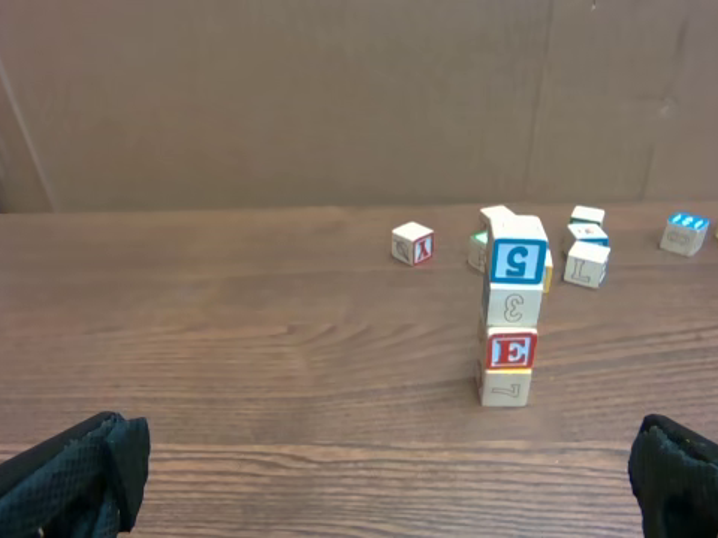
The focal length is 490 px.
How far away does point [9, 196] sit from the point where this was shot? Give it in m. 0.686 m.
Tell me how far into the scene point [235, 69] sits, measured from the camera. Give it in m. 0.566 m.
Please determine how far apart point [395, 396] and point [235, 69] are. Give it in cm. 43.0 cm.
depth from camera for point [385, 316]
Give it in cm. 41.1 cm.
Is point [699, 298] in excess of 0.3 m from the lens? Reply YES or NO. YES.
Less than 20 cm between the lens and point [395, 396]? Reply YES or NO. NO.
